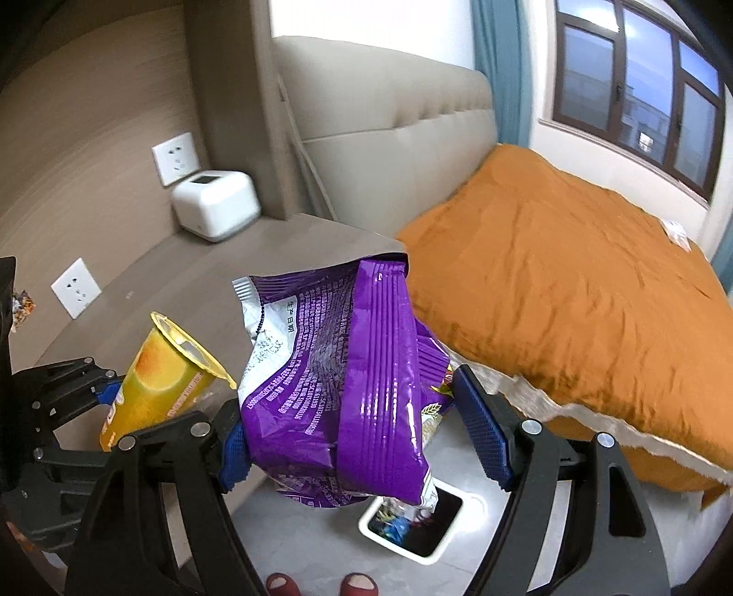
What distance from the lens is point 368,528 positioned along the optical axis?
49.1 cm

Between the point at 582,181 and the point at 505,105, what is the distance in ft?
2.491

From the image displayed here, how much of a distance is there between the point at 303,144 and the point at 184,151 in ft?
0.852

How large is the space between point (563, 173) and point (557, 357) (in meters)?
1.546

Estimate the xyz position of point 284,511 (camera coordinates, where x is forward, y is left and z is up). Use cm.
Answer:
(73.2, 27.7, -71.9)

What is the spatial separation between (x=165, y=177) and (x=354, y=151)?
411 mm

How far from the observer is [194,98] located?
361 mm

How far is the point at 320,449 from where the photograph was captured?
0.233 ft

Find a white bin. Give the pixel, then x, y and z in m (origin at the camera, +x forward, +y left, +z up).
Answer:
[415,521], at (0.645, -0.150, -0.662)

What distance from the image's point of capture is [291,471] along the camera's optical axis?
0.074 metres

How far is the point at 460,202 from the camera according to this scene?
3.295ft

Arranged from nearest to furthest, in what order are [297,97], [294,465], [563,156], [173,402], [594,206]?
[294,465], [173,402], [297,97], [594,206], [563,156]

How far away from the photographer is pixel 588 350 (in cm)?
52.0

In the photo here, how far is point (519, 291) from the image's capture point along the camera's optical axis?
25.97 inches

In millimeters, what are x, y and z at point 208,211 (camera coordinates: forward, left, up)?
(368, 241, 138)

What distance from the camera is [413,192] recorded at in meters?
0.800

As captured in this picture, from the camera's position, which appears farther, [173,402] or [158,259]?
[158,259]

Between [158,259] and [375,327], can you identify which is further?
[158,259]
